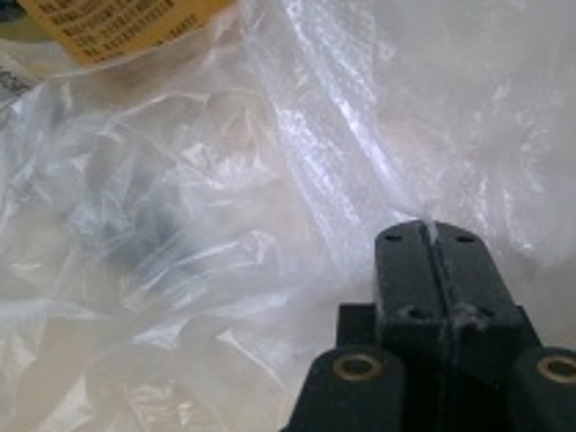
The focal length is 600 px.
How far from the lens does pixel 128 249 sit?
136 mm

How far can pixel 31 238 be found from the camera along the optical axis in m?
0.145

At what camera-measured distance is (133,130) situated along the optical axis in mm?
146

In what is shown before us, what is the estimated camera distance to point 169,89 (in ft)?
0.472

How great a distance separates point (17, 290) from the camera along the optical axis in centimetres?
13.1
